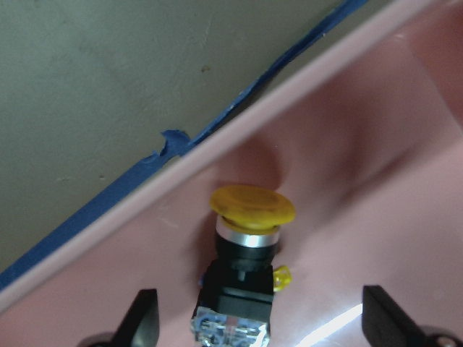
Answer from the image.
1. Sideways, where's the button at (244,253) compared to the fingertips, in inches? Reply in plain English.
The off-center distance of the button at (244,253) from the gripper centerline is 0.3 inches to the left.
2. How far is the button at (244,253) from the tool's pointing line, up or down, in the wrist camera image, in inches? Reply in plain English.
In the gripper frame, the vertical correction needed to align with the button at (244,253) is 1.0 inches up.
